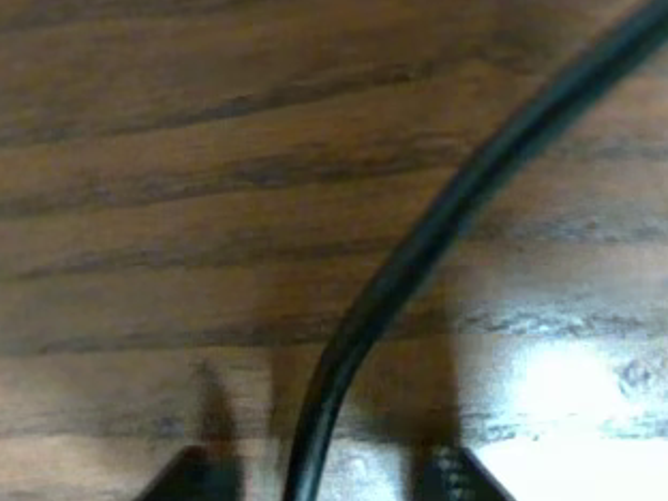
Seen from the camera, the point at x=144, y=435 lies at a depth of 98mm.
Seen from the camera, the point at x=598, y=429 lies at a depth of 94mm.
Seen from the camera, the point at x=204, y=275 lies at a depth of 89mm.
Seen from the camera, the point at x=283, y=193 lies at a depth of 85mm.
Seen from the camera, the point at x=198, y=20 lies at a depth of 78mm.
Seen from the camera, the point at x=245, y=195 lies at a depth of 85mm.
